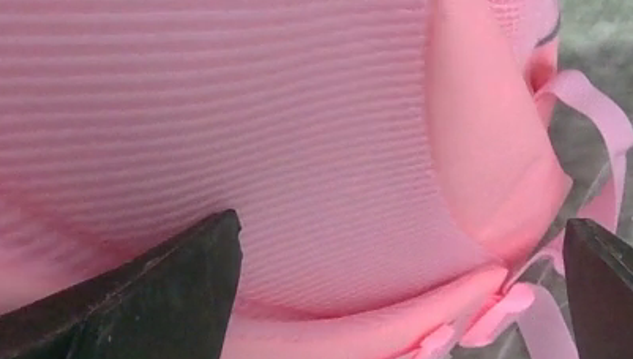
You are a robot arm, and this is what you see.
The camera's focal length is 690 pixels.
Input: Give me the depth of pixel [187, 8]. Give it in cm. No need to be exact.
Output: 12 centimeters
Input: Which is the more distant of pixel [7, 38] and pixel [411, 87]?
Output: Pixel [411, 87]
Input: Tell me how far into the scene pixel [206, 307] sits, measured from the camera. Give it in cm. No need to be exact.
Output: 13 centimeters
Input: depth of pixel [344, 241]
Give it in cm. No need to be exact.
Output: 18 centimeters
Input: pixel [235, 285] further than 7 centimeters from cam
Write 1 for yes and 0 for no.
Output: 1
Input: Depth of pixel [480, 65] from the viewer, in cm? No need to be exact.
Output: 16 centimeters
